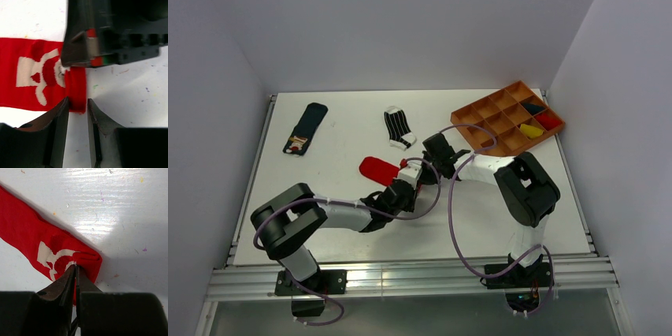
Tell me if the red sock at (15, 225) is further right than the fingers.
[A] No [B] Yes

[A] No

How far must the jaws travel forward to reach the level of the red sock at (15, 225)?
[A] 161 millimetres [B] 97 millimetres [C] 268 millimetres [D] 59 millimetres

[D] 59 millimetres

